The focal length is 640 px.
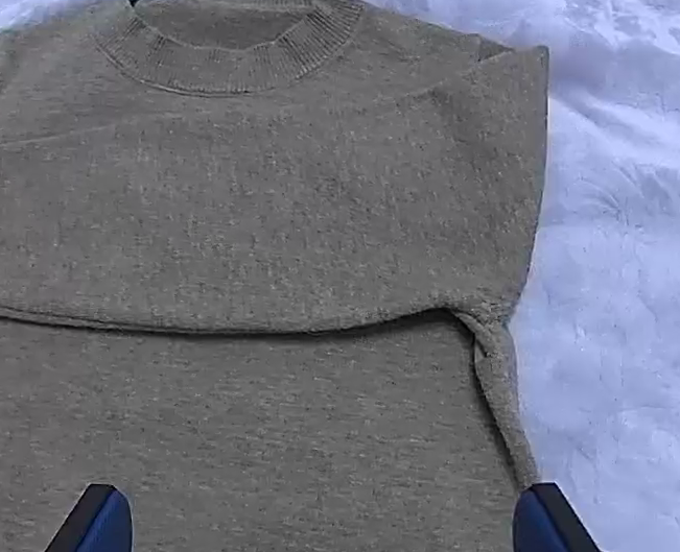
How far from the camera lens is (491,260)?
31.6 centimetres

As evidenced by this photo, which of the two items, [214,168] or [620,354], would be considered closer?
[620,354]

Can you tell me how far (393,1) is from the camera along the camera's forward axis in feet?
1.248

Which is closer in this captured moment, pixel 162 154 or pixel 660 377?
pixel 660 377

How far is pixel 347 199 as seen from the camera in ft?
1.092

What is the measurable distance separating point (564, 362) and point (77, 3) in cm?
37.9

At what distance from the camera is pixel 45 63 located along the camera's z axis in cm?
37.0

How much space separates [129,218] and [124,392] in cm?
9.4

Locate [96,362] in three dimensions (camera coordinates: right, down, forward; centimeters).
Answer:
(-12.0, 4.2, 30.1)

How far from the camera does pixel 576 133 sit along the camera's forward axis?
1.134 ft

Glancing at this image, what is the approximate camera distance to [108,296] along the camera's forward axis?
1.016ft

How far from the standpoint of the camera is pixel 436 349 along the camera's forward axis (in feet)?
0.991

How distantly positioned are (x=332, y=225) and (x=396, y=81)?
0.101 meters

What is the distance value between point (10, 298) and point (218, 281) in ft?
0.376

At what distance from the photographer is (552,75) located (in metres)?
0.361

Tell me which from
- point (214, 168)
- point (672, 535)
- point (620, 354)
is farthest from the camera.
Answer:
point (214, 168)

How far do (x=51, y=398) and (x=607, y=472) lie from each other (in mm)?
271

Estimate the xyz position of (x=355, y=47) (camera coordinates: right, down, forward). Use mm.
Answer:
(10, -138, 371)

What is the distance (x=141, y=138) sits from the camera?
0.346 metres

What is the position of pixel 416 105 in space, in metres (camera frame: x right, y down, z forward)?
(0.043, -0.096, 0.355)

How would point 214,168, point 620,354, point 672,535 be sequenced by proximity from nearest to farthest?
point 672,535, point 620,354, point 214,168

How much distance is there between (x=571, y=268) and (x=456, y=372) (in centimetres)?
8.4
